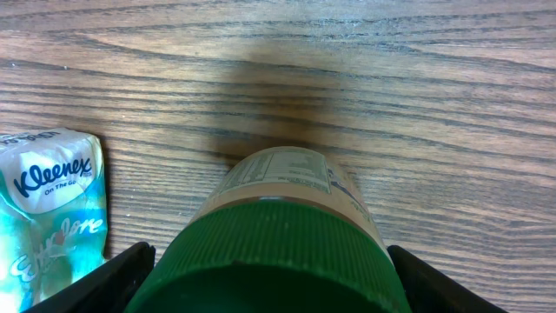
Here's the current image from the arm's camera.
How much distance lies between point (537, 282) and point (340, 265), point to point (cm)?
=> 13.7 cm
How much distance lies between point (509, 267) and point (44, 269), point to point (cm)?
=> 20.6 cm
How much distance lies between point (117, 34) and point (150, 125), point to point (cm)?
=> 4.1 cm
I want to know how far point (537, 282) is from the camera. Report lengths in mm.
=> 133 mm
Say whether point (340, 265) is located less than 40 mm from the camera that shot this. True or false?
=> False
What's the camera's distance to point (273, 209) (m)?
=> 0.074 m
